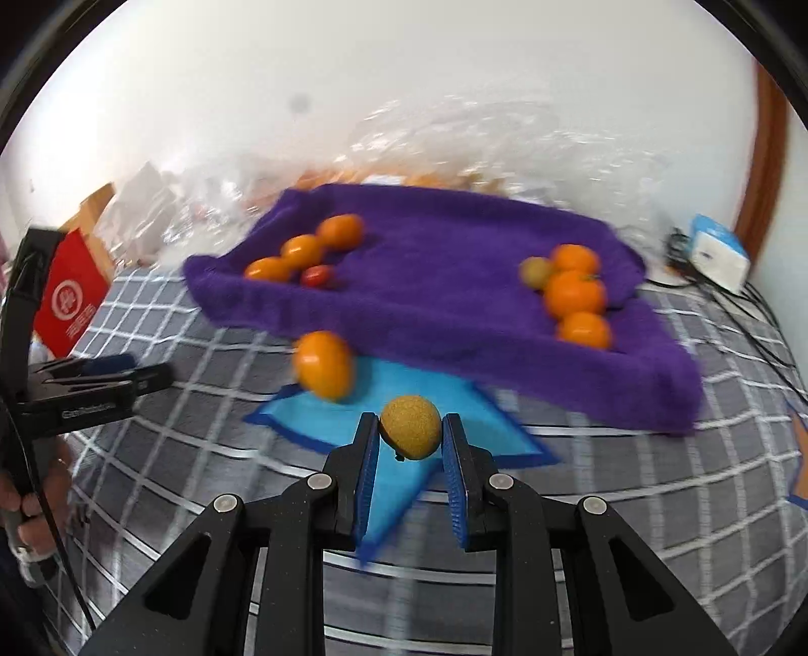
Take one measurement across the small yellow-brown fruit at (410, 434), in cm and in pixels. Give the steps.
Actual span ≈ 2.5 cm
Edges: (410, 395), (410, 459)
Span in pixels = 459 - 395 = 64 px
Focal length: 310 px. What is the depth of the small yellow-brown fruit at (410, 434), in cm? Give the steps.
Distance = focal length * actual span / span in pixels = 310 * 2.5 / 64 = 12.1 cm
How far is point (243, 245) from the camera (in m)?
0.239
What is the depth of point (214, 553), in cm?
4.6
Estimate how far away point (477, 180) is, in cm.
33.2
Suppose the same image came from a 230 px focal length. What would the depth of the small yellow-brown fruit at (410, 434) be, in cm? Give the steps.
Distance = focal length * actual span / span in pixels = 230 * 2.5 / 64 = 9.0 cm
